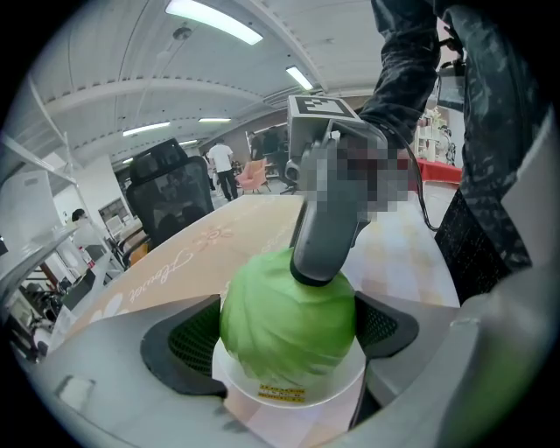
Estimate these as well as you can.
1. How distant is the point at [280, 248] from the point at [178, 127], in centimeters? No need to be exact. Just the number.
549
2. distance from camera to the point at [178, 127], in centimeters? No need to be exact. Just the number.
304
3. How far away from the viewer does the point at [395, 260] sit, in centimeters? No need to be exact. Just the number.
15
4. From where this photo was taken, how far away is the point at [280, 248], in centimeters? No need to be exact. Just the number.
22
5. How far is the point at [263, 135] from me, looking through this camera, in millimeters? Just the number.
3571
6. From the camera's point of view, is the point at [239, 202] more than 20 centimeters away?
Yep.
